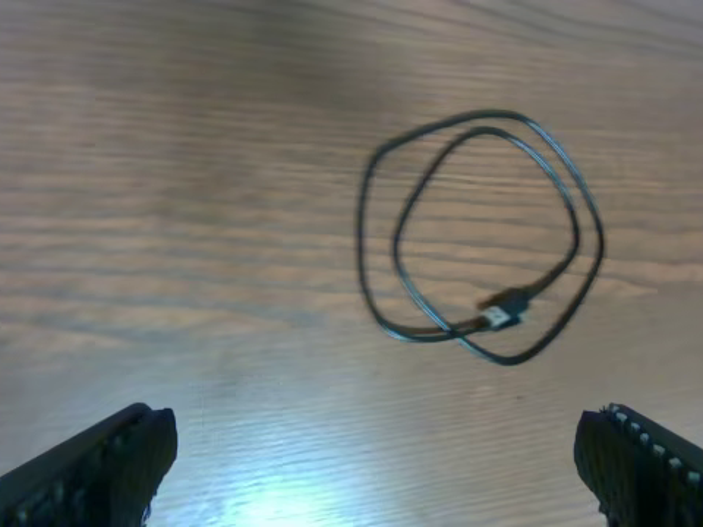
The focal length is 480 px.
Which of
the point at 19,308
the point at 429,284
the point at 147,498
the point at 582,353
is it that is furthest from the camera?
the point at 582,353

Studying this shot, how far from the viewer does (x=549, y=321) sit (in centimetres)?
33.5

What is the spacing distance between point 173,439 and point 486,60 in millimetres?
320

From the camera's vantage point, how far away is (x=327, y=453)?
290 millimetres

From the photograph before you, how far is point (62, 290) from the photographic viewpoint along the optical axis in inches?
10.18

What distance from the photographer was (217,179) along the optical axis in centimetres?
28.1

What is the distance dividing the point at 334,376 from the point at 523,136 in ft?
0.702

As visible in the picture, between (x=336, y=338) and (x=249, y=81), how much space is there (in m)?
0.164

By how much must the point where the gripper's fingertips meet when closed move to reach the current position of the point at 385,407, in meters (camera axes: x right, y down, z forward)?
(0.017, 0.058, 0.206)

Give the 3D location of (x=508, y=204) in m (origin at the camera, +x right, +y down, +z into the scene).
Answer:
(0.111, -0.042, 0.330)

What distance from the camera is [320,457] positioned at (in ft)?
0.948

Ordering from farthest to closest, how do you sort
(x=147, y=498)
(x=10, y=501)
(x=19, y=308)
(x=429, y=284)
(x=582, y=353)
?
(x=582, y=353) > (x=429, y=284) > (x=19, y=308) > (x=147, y=498) > (x=10, y=501)

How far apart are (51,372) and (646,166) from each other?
1.405ft

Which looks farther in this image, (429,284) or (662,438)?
(429,284)

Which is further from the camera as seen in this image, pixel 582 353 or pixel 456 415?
pixel 582 353

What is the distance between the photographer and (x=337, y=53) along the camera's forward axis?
303 mm

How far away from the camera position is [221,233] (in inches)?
11.03

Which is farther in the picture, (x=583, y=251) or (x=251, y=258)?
(x=583, y=251)

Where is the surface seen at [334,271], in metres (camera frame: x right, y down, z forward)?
(-0.010, 0.005, 0.296)

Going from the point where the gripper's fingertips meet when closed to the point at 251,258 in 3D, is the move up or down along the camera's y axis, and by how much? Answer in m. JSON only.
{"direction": "up", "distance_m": 0.037}

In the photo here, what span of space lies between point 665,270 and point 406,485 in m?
0.264

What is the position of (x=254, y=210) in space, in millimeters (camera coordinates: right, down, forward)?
(-57, -32, 285)

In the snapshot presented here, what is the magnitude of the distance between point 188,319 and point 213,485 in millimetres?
95

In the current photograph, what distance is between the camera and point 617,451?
0.265ft

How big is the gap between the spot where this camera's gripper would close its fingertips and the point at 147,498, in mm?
44

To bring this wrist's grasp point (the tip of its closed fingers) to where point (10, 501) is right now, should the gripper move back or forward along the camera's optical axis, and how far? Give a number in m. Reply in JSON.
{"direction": "back", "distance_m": 0.036}

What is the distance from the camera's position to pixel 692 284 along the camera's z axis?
1.219 feet
